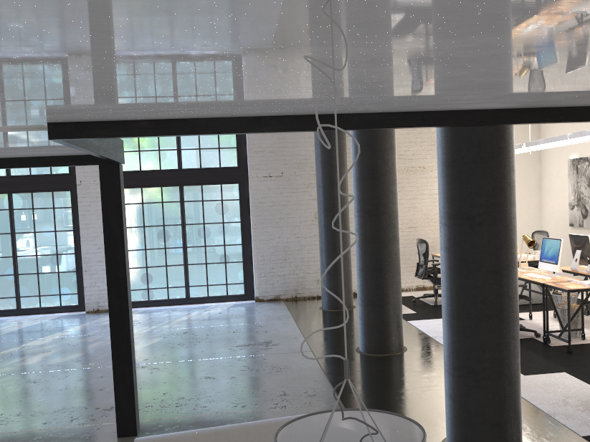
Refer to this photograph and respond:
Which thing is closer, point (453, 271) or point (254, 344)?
point (453, 271)

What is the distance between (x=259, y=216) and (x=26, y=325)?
4.33 m

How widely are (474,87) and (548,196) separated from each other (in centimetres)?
1010

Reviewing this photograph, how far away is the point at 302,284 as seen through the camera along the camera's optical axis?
1176 centimetres

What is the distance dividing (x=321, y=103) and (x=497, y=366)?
2.35 m

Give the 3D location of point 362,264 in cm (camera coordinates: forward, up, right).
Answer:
(739, -51, 79)

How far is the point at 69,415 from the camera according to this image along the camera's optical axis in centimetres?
572

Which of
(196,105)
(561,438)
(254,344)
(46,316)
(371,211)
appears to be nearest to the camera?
(196,105)

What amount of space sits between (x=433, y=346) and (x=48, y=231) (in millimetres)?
7405

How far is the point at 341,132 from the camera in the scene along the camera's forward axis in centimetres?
1037

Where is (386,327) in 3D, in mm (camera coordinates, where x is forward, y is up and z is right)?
(7313, -1238, 1055)

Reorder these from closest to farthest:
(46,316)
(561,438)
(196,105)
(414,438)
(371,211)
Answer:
1. (414,438)
2. (196,105)
3. (561,438)
4. (371,211)
5. (46,316)

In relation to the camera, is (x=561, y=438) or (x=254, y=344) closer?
(x=561, y=438)

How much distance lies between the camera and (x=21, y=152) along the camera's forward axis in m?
4.67

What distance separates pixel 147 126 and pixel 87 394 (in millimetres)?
4066

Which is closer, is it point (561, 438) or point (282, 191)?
point (561, 438)

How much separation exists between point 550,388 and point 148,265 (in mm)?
7901

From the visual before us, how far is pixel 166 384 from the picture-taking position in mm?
6574

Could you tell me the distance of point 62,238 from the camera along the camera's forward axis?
38.1 feet

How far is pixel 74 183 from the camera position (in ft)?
37.9

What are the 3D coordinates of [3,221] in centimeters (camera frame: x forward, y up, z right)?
(1149, -2, -521)

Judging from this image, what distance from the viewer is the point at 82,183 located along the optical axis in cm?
1130

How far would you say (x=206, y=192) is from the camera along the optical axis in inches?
467
